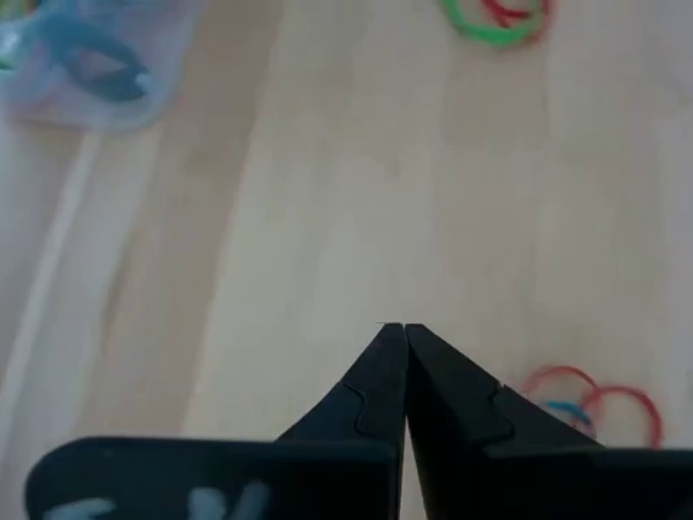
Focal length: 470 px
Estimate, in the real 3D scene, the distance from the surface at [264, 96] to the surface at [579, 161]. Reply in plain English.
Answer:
Straight-line distance, the surface at [264, 96] to the surface at [579, 161]: 155 millimeters.
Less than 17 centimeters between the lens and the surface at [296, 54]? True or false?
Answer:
False.
